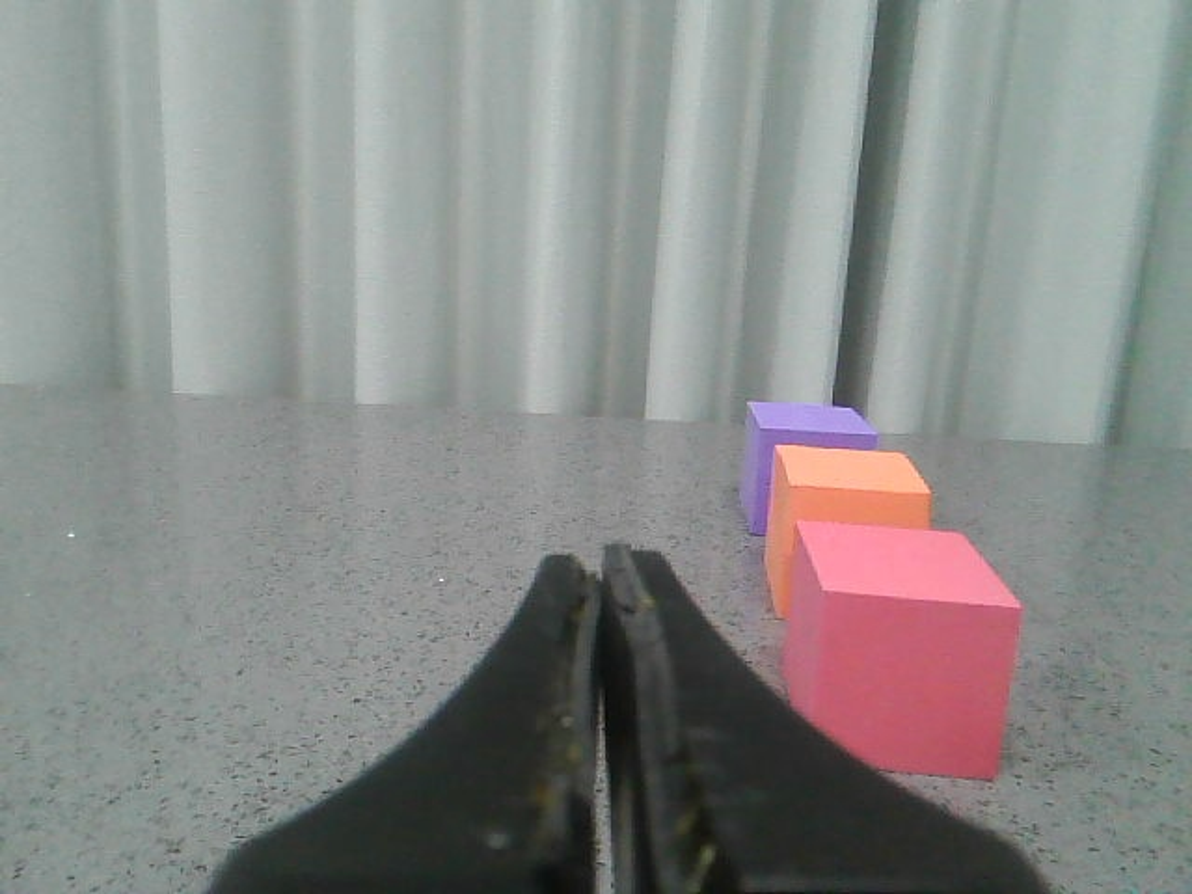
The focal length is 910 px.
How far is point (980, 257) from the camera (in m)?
0.71
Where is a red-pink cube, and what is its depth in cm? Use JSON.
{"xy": [904, 623], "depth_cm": 28.3}
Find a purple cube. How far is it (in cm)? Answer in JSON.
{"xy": [772, 423], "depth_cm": 48.7}
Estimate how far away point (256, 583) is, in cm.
40.6
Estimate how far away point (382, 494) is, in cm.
52.2
